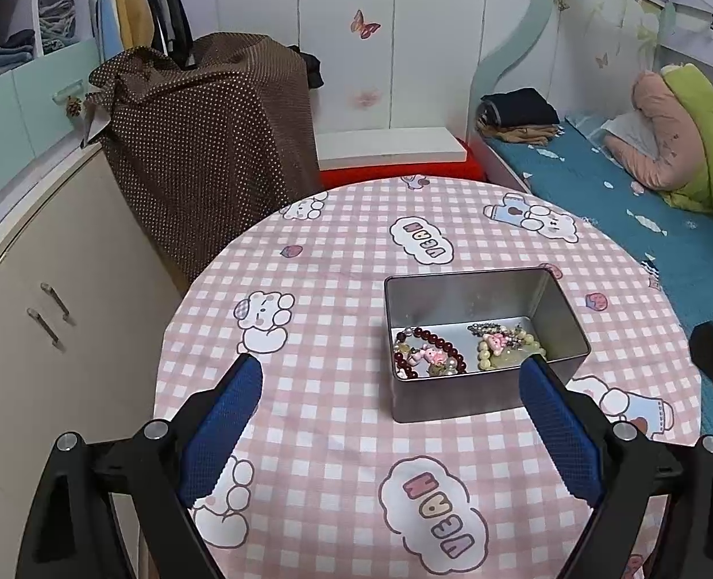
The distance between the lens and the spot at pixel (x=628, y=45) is 1078 mm.
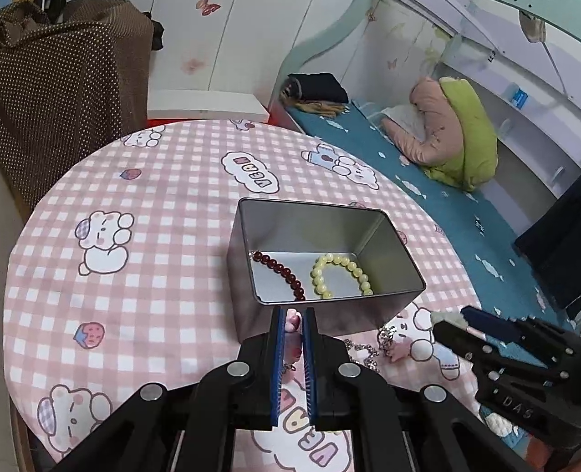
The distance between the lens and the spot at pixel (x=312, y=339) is 93 mm.
